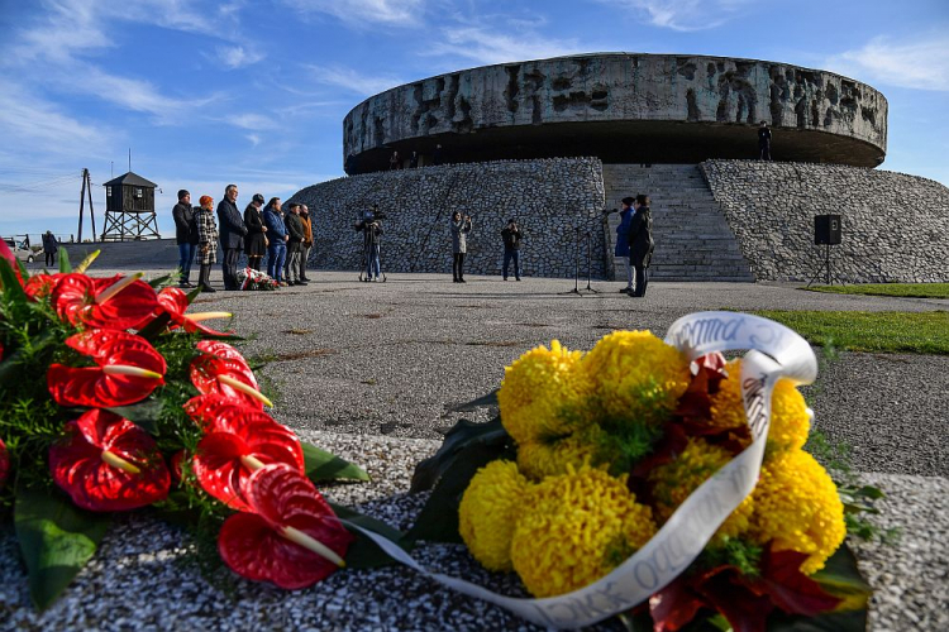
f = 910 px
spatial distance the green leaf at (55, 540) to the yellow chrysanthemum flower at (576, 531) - 456 mm
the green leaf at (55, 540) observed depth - 798 mm
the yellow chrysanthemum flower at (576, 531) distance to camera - 750 mm
